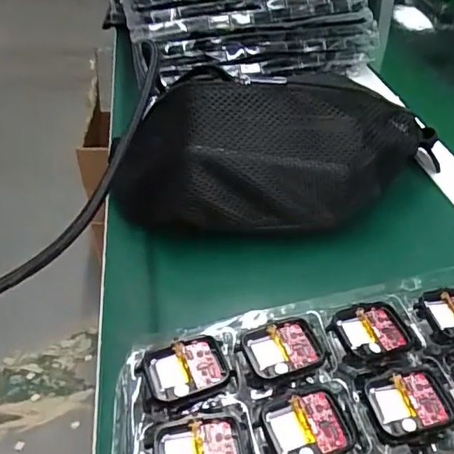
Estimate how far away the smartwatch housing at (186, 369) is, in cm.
28.2
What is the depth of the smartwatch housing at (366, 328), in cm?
30.7
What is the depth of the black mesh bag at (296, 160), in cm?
40.7
